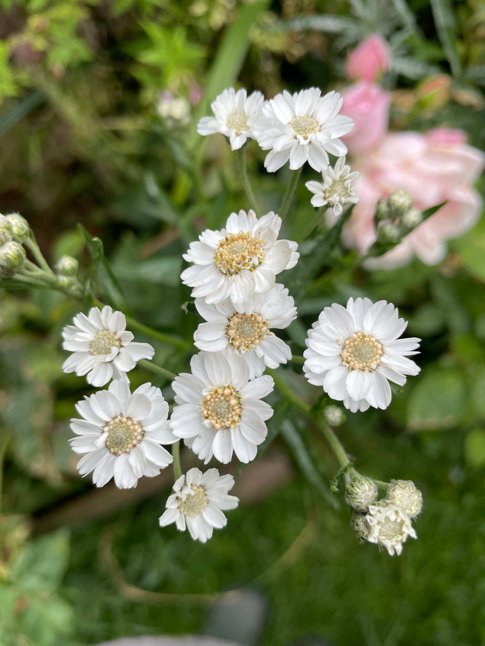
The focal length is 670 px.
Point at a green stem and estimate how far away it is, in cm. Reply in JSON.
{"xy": [245, 178], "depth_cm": 10.7}
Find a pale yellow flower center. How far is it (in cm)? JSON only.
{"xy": [238, 253], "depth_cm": 9.2}
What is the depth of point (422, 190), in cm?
13.8
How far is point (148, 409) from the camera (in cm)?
9.4
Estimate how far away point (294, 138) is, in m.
0.097
